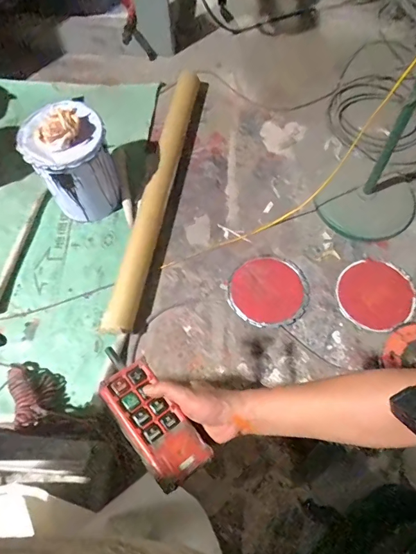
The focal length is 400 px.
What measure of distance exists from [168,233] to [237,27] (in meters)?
1.311

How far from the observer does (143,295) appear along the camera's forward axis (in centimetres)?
151.7

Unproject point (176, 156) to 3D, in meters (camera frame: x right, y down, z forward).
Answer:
(-0.132, -0.501, 1.682)

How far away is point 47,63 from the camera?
2.146 metres

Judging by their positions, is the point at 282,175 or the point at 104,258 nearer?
the point at 104,258

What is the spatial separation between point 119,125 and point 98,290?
2.780 feet

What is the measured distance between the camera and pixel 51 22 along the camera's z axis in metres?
2.058

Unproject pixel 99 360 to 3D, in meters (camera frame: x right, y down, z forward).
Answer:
(-0.398, 0.307, 1.465)

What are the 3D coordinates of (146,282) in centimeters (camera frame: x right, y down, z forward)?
(-23.8, 2.1, 154.4)

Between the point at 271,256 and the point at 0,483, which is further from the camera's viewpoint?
the point at 271,256

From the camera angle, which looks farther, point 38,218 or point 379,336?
point 38,218

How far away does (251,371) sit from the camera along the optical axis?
56.53 inches

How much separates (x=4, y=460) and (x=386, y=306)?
4.882ft

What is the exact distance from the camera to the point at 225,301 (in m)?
1.555

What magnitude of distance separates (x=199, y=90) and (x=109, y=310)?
117.3cm

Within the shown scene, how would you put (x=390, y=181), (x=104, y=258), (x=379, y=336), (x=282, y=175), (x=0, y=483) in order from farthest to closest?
(x=390, y=181) > (x=282, y=175) > (x=104, y=258) > (x=379, y=336) > (x=0, y=483)

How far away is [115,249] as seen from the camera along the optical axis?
1.668 meters

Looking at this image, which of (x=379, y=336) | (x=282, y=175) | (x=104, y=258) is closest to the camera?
(x=379, y=336)

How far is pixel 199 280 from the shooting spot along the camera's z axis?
5.234ft

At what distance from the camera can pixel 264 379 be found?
1.439 m

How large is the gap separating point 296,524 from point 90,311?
1.029 m

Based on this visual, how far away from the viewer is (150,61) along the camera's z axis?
7.191ft

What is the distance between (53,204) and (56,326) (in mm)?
538
